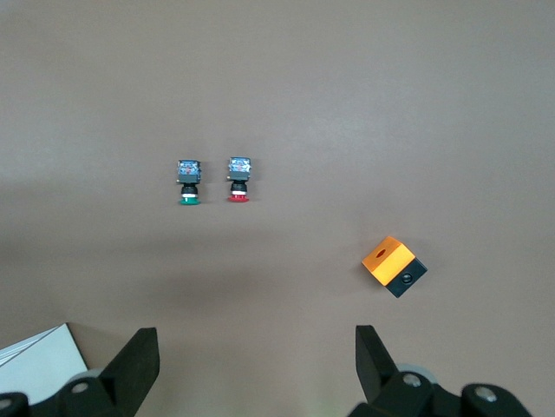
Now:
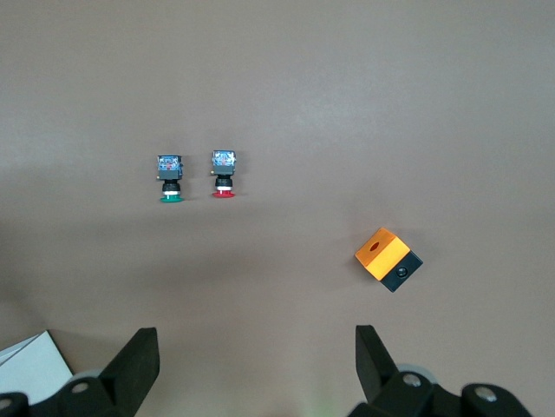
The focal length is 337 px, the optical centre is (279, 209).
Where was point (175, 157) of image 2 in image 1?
[195, 162]
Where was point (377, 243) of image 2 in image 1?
[384, 250]
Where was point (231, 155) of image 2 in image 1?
[246, 162]
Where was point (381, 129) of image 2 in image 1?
[390, 141]
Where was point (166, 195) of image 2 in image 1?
[185, 197]
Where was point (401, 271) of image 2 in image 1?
[406, 277]
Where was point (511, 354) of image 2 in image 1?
[518, 368]
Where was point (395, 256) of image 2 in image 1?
[400, 263]
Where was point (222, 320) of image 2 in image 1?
[231, 320]
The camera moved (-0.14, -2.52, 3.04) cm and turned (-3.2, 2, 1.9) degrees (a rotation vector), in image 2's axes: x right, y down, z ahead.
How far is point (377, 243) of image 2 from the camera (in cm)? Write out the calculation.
In image 1: (384, 250)
Lens distortion: small
Without the rotation = (384, 250) rotated by (3.2, -2, -1.9) degrees = (372, 227)
Parallax in y = 227 - 243 = -16 px
Pixels from centre = 227 - 209 = 18 px
Depth = (focal length * move down - pixels from centre * move ahead) / parallax = (337 * (-2.52) - 18 * 3.04) / (-16) = (-849.24 - 54.72) / (-16) = -903.96 / (-16) = 56.5 cm
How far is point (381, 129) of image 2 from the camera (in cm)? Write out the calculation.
In image 1: (390, 141)
Lens distortion: small
Without the rotation = (390, 141) rotated by (3.2, -2, -1.9) degrees = (376, 119)
Parallax in y = 119 - 129 = -10 px
Pixels from centre = 119 - 209 = -90 px
Depth = (focal length * move down - pixels from centre * move ahead) / parallax = (337 * (-2.52) - (-90) * 3.04) / (-10) = (-849.24 - (-273.6)) / (-10) = -575.64 / (-10) = 57.6 cm
